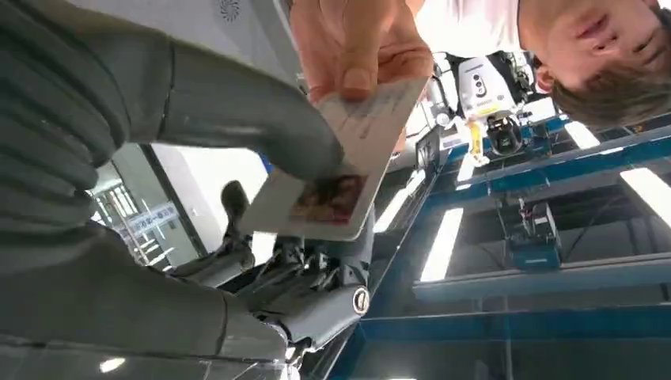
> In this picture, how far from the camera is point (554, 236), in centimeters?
207.0 cm
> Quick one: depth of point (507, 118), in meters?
2.028 m
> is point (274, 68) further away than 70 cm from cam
yes
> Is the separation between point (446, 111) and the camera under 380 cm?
yes
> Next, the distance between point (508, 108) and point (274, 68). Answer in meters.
1.288 m
